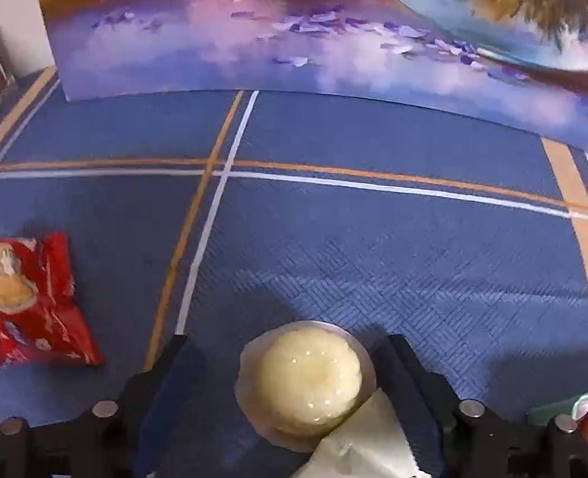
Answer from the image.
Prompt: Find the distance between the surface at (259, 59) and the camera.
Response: 0.183 meters

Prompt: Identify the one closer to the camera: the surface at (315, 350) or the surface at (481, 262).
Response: The surface at (315, 350)

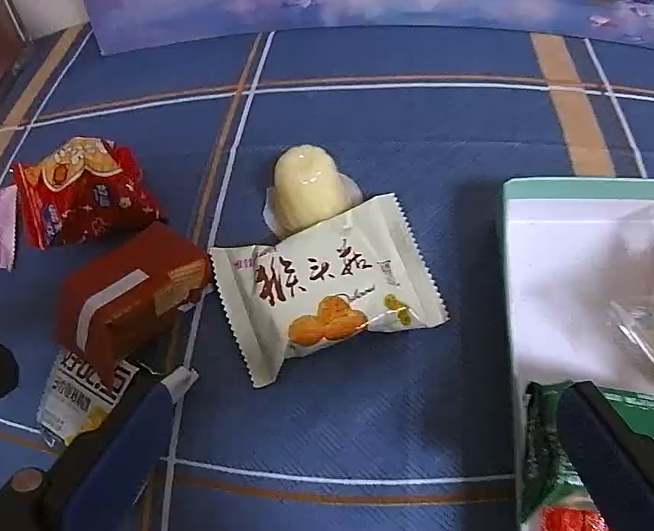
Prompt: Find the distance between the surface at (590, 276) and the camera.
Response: 0.189 meters

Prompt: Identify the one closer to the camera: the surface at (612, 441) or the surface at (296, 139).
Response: The surface at (612, 441)

